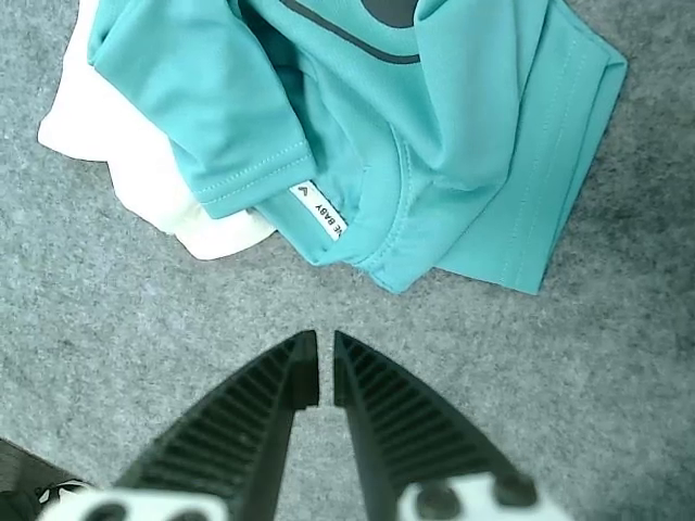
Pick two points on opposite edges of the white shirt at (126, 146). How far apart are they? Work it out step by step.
Actual size ≈ 13.2 cm
Edge pixels: (63, 65), (213, 259)
Size in the image = √((213 - 63)² + (259 - 65)²) = 245 px
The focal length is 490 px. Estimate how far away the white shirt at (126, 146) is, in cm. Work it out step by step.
Depth = focal length · actual size / size in the image = 490 · 13.2 / 245 = 26.4 cm
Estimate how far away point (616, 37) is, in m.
0.212
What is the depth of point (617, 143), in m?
0.218
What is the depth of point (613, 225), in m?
0.222
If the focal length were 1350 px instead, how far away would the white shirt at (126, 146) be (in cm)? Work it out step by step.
Depth = focal length · actual size / size in the image = 1350 · 13.2 / 245 = 72.7 cm
